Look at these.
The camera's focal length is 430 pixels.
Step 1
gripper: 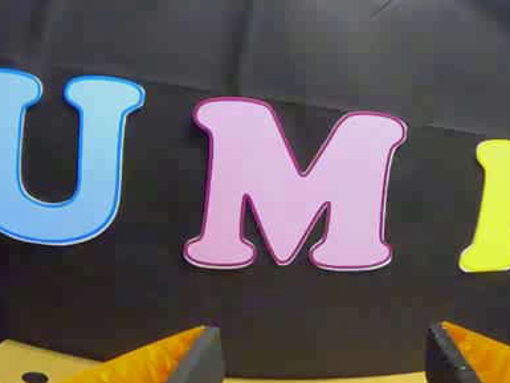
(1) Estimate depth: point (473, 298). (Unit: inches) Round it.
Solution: 29 inches
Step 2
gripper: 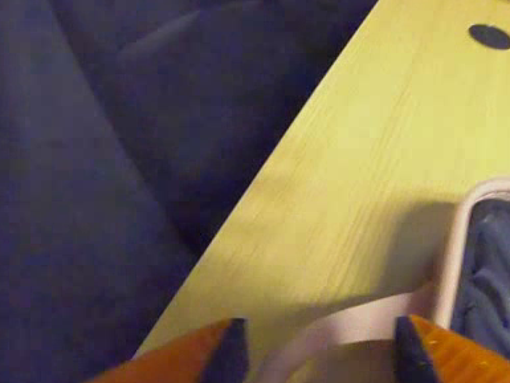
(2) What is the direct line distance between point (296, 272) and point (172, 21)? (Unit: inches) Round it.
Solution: 15 inches
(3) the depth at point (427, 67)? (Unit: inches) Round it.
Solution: 15 inches
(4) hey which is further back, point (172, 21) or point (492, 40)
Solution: point (172, 21)
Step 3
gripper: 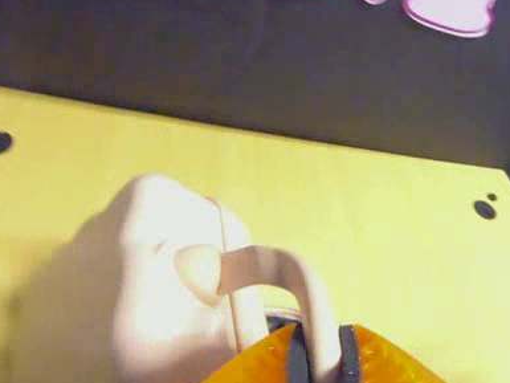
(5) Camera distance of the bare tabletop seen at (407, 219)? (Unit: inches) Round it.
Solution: 26 inches
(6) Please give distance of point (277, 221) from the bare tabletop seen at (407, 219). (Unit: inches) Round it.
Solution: 9 inches
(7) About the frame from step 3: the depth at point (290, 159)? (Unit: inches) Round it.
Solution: 28 inches
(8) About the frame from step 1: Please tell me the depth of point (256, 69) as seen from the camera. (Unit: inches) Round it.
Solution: 26 inches
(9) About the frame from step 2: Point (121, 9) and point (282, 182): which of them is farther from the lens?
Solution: point (121, 9)
